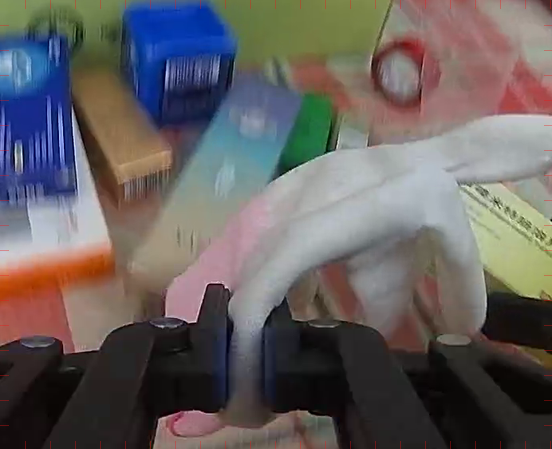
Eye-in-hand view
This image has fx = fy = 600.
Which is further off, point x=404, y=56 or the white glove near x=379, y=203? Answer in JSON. {"value": "point x=404, y=56"}
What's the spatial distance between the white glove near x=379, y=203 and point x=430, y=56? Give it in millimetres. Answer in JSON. {"value_mm": 283}
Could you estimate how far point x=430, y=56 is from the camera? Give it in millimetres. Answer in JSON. {"value_mm": 380}
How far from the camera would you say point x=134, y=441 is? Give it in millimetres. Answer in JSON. {"value_mm": 70}
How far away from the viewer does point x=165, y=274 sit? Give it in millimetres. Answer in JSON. {"value_mm": 229}
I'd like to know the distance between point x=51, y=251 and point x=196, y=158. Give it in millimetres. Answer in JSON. {"value_mm": 78}
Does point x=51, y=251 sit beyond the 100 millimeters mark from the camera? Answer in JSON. {"value": true}
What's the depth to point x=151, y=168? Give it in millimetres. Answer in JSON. {"value_mm": 290}
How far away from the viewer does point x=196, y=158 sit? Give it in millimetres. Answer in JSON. {"value_mm": 268}
